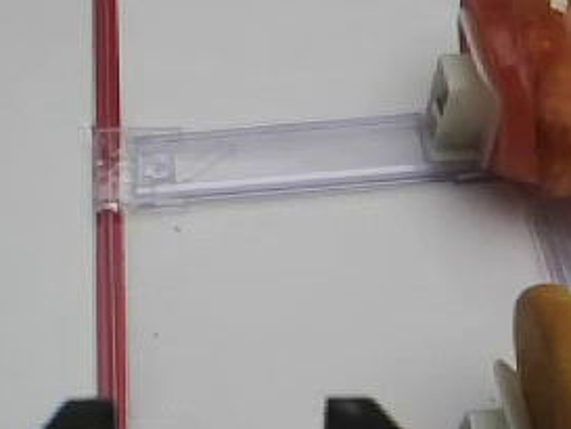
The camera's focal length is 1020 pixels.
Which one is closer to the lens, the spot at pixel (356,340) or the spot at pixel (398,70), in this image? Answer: the spot at pixel (356,340)
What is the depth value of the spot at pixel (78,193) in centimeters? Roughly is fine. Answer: ~40 centimeters
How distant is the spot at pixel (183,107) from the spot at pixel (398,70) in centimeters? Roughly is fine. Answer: ~9 centimeters
